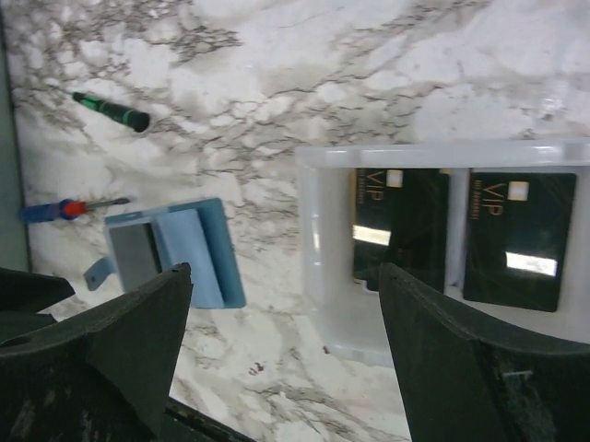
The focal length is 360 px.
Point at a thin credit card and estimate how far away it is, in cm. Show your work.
Pixel: (519, 215)
Edge pixels: (508, 305), (524, 173)
Apparent size = √((524 − 508)² + (305 − 173)²) = 133 px
Actual size ≈ 8.3 cm
Depth = focal length × actual size ÷ apparent size = 360 × 8.3 ÷ 133 = 22.5 cm
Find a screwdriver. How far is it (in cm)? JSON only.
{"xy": [68, 209], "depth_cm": 38.4}
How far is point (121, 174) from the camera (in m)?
0.364
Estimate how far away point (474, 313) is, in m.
0.090
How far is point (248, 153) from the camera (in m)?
0.294
